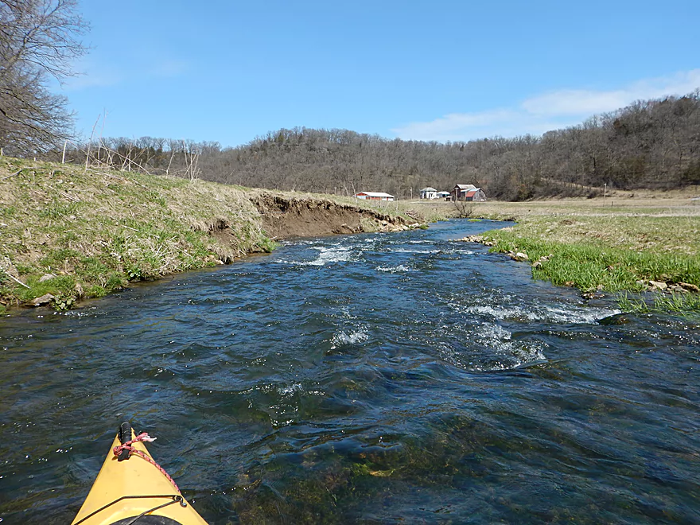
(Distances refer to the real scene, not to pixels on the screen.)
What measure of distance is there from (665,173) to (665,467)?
92749mm

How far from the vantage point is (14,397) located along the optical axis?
438 cm

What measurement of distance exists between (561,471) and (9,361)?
23.7ft

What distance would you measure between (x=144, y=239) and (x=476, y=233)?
2479 cm

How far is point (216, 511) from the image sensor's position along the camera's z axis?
2.86m

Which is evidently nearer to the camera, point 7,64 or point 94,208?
point 94,208

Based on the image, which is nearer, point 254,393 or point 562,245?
point 254,393

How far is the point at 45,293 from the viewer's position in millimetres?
8008

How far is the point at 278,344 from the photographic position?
625 cm

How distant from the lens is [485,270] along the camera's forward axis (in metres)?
13.5

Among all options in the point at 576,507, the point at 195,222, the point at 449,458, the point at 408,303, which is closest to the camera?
the point at 576,507

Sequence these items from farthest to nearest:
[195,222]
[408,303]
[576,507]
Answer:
[195,222], [408,303], [576,507]

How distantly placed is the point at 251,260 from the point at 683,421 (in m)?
13.7

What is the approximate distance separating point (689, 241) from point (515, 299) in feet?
31.0

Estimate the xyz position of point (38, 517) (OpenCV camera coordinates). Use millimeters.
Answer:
(-2359, 1931, 2736)

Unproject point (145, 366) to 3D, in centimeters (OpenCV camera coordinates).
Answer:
(-304, 154, 537)

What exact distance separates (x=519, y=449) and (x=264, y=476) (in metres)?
2.49

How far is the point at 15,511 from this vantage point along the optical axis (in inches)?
110

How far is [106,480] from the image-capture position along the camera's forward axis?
2.47 m

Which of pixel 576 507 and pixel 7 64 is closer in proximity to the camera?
pixel 576 507

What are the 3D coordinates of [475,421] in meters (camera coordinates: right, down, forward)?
(1.40, 1.78, 4.03)

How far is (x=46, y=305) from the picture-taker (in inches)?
310

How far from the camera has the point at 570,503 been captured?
2963mm
